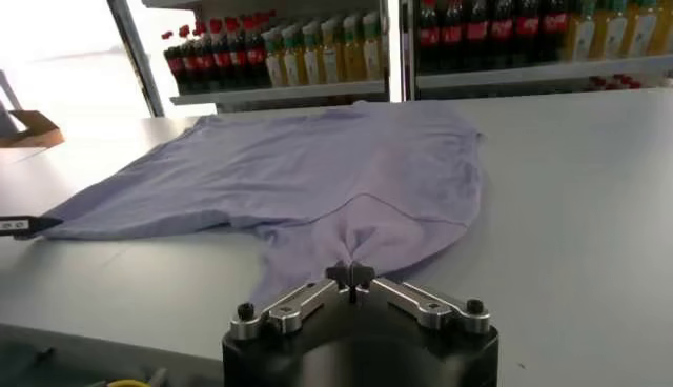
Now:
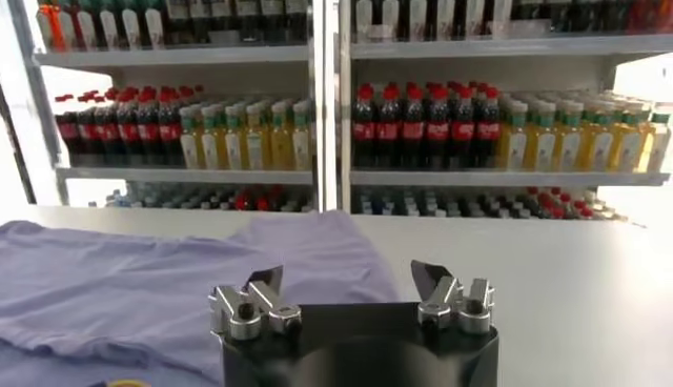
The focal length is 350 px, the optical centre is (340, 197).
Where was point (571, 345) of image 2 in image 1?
[585, 158]
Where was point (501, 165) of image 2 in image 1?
[566, 57]
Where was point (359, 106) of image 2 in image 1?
[424, 12]
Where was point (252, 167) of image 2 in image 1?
[329, 81]
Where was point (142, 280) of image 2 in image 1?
[294, 146]
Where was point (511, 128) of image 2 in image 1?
[579, 17]
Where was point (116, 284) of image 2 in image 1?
[279, 149]
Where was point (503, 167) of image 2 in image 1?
[568, 59]
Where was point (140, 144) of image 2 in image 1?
[233, 70]
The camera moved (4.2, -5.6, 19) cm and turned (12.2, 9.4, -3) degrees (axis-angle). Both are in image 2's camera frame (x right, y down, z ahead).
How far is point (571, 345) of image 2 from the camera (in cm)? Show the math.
Match in image 1: (585, 158)
Lens distortion: small
With the camera's turn undone = (585, 158) rotated by (-12.2, -9.4, 3) degrees = (508, 243)
Parallax in y = 243 - 345 = -102 px
Pixels from centre = 243 - 197 = 46 px
Depth = (focal length * move down - pixels from centre * move ahead) / parallax = (350 * (-5.6) - 46 * 19) / (-102) = (-1960 - 874) / (-102) = -2834 / (-102) = 27.8 cm
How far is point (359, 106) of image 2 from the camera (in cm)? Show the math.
Match in image 1: (424, 12)
Lens distortion: small
With the camera's turn undone = (424, 12) rotated by (-12.2, -9.4, 3) degrees = (367, 105)
Parallax in x = 367 - 359 = 8 px, too small to triangulate
Depth by eye ~ 100.1 cm
